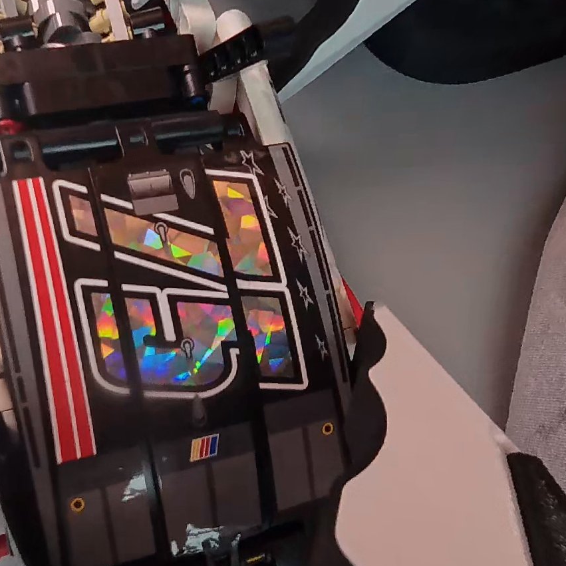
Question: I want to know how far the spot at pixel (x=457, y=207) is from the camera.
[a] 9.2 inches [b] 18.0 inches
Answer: [a]

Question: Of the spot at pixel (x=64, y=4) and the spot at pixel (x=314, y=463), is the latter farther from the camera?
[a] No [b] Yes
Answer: [a]

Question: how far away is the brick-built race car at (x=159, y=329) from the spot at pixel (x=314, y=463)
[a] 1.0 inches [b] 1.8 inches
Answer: [b]

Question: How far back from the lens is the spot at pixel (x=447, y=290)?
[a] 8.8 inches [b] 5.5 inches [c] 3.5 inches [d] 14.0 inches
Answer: [a]

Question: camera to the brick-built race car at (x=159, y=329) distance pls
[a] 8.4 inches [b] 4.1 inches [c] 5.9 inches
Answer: [b]

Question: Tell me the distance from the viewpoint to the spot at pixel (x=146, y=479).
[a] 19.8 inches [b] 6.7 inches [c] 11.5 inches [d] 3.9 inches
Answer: [d]

